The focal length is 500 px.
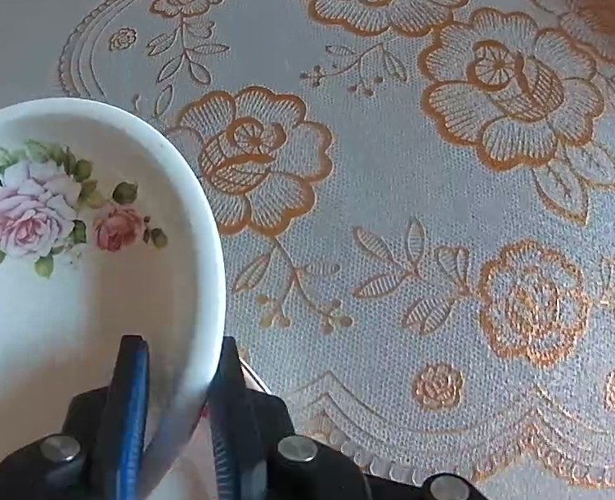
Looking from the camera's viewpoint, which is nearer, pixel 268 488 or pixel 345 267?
pixel 268 488

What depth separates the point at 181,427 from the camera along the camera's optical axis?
0.101 metres

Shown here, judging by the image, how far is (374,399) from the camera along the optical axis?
207 millimetres

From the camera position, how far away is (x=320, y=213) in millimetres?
239

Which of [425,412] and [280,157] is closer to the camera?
[425,412]

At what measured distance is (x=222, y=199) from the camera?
0.246 m

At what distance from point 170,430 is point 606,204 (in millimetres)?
231

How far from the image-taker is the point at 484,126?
0.248m

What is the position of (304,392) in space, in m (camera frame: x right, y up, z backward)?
(0.001, -0.061, -0.211)

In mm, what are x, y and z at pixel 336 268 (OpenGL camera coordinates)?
(13, -9, -229)

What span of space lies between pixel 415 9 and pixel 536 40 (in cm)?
7.8

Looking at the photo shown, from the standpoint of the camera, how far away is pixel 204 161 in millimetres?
255

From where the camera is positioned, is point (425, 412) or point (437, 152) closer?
point (425, 412)

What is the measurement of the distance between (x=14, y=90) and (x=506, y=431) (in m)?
0.358

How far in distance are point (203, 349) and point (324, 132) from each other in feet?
0.568

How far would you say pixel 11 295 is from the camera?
139mm

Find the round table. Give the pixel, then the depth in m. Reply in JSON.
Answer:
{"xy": [432, 136], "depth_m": 0.248}

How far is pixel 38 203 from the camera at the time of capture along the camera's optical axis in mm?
144
